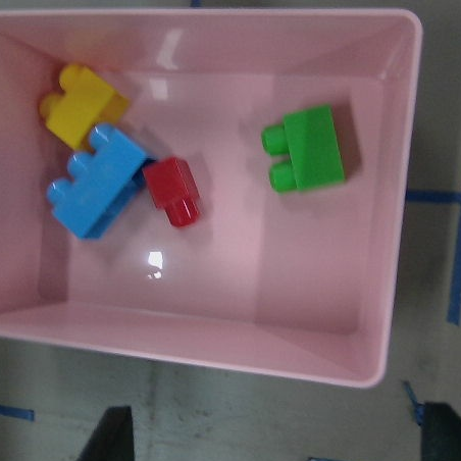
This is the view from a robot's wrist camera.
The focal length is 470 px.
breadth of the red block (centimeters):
4
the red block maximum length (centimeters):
6
